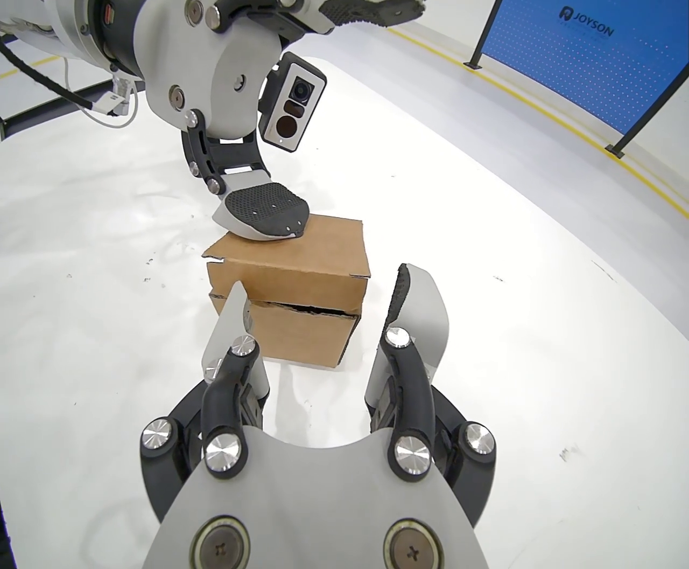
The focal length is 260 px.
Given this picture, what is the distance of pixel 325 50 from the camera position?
6.642ft

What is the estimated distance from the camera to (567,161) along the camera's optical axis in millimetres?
1529

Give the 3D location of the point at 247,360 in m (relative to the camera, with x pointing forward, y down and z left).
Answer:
(0.088, 0.027, 0.027)

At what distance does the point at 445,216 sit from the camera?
0.301m

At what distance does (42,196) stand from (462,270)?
1.585 ft

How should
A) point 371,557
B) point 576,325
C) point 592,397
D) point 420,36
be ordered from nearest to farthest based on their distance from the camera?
point 371,557, point 592,397, point 576,325, point 420,36

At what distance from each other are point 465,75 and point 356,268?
2.780 m

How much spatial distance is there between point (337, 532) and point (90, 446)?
0.221 m

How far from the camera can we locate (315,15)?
0.100 metres

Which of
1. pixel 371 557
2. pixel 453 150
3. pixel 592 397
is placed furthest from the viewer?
pixel 453 150

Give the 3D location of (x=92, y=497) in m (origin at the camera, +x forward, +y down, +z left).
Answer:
(0.161, 0.143, 0.154)

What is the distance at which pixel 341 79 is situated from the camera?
1.492 feet

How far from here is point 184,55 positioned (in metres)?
0.120

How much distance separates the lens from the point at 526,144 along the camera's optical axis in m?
1.579

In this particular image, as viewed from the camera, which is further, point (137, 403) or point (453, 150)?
point (453, 150)

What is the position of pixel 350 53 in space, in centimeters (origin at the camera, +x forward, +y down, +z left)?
(203.5, -187.7, -20.2)

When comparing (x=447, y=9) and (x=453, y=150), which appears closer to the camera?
(x=453, y=150)

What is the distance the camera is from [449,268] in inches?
10.45

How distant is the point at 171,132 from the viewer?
35.7cm

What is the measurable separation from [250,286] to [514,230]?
1.033 feet

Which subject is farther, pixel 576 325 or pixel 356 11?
pixel 576 325

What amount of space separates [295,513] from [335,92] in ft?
1.735

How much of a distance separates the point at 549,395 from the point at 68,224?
0.498m
